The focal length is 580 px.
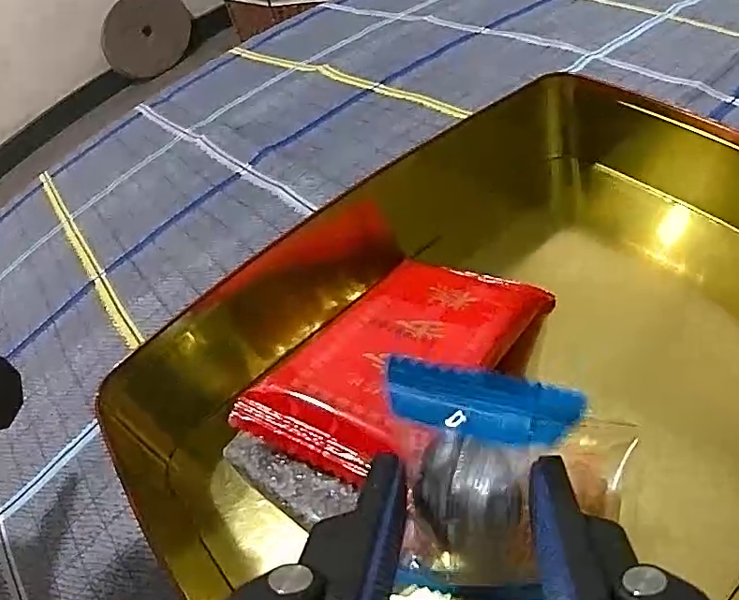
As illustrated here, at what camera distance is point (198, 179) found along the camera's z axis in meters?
0.359

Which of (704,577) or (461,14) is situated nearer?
(704,577)

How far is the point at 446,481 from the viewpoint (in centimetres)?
10.9

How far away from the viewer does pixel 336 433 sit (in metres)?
0.154

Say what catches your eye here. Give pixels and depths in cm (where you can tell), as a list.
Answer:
- red packet [396,359]
- desk [288,121]: 37.8 cm
- blue-topped snack bag [490,420]: 11.3 cm

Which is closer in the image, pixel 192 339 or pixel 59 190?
pixel 192 339

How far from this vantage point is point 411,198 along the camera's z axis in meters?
0.228

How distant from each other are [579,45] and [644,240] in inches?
8.43

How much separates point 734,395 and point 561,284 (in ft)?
0.267

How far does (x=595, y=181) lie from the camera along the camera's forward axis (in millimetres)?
253

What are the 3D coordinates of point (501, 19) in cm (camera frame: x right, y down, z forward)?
(10.1, -23.2, 42.4)

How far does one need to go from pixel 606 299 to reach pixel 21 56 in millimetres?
3043

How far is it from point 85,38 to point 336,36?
2685 mm

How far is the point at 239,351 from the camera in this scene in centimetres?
21.1

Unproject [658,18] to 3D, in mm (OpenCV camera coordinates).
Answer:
(220, -229, 376)

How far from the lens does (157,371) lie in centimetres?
19.2

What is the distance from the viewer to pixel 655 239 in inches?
8.66

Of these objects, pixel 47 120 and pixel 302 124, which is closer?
pixel 302 124
